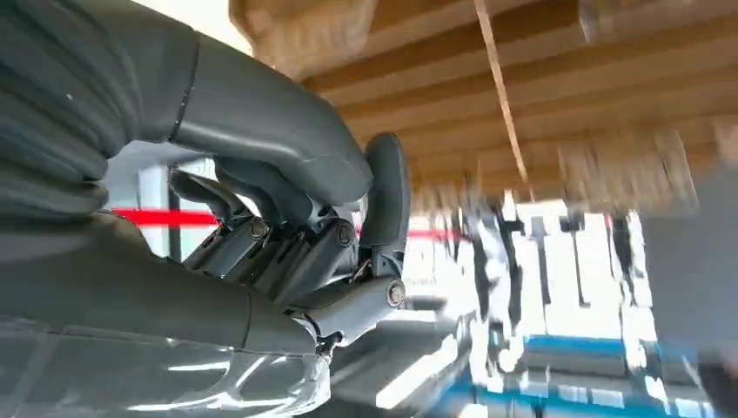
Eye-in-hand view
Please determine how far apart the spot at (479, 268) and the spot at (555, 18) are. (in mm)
1850 millimetres
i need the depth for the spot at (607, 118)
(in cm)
19.7 centimetres
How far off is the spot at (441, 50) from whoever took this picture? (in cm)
17.4 centimetres
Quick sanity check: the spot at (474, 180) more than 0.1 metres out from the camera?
Yes
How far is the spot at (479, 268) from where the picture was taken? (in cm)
190.4 centimetres
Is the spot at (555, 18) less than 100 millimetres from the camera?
No
